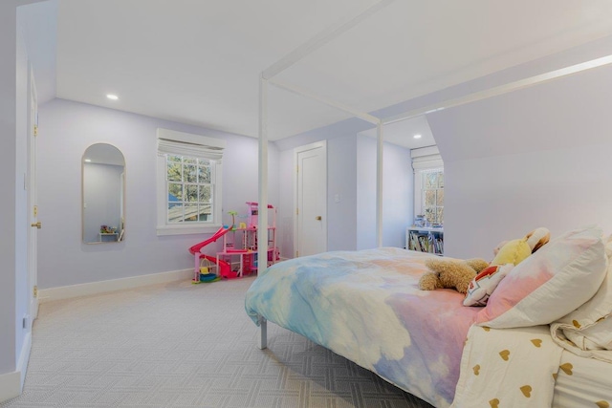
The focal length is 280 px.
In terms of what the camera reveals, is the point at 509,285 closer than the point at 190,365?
Yes

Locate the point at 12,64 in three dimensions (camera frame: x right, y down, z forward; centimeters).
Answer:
(-166, -79, 158)

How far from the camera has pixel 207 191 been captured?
14.7 ft

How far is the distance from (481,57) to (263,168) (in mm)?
2009

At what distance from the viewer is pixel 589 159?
98.8 inches

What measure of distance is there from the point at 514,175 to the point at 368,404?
2.78 meters

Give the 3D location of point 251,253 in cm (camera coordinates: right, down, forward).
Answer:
(-86, 78, 438)

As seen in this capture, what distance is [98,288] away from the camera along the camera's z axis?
344cm

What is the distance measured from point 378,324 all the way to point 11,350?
2.00 metres

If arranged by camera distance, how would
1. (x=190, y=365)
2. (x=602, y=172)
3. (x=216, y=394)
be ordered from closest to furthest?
(x=216, y=394)
(x=190, y=365)
(x=602, y=172)

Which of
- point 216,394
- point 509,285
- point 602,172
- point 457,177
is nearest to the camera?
point 509,285

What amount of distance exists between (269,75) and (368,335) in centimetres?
181

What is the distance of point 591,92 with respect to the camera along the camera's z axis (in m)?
2.27

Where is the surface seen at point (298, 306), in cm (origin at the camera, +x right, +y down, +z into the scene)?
(-4, 61, 167)

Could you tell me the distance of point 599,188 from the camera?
2.46m

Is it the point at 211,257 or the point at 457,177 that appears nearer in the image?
the point at 457,177

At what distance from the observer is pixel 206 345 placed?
214 cm

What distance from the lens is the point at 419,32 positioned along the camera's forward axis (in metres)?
2.03

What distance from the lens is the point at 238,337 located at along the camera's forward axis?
227 cm

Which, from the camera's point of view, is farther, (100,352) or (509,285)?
(100,352)

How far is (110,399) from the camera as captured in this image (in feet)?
5.03

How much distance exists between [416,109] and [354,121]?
1074 millimetres

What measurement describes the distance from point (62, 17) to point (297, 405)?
2.88 metres
